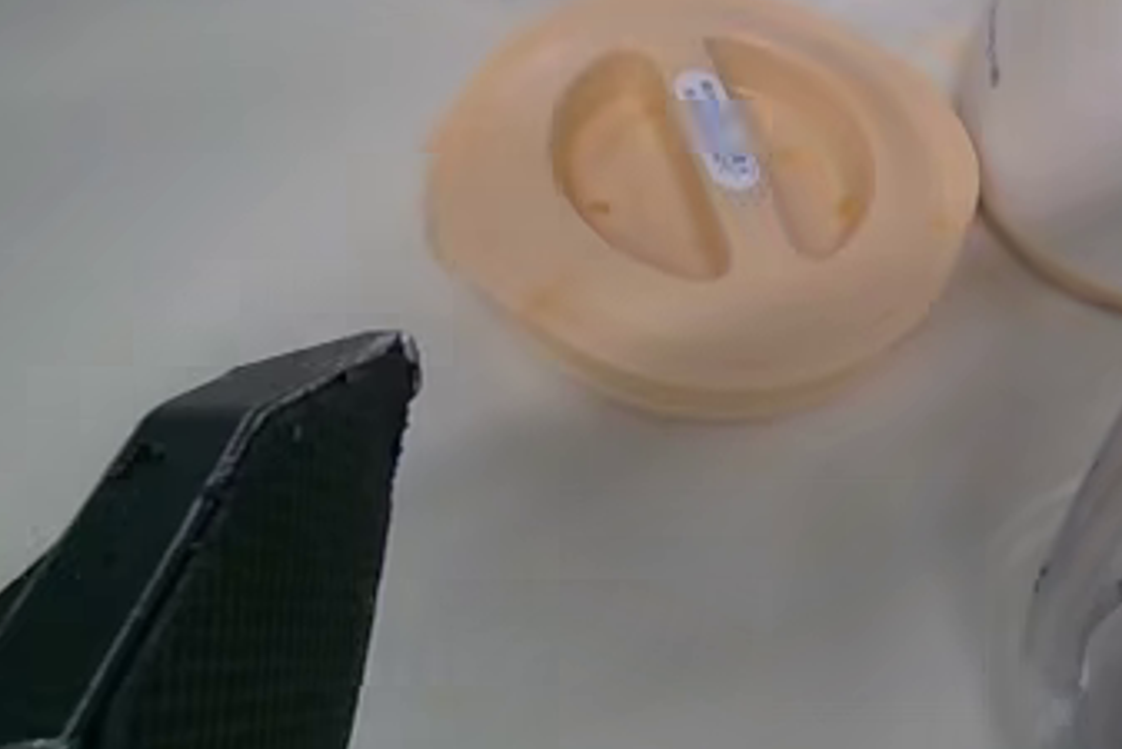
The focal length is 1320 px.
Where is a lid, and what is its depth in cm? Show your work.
Position in the image: (717, 198)
Opposite edges: (481, 74), (916, 318)
Size in the image = sqrt((916 - 481)^2 + (318 - 74)^2) = 499 px
Physical size ≈ 12.2 cm
Distance = focal length * physical size / size in the image = 1320 * 12.2 / 499 = 32.3 cm
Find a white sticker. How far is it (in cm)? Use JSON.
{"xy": [717, 121], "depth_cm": 32.4}
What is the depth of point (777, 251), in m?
0.307
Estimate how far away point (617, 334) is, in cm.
29.2
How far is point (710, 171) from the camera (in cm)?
31.6
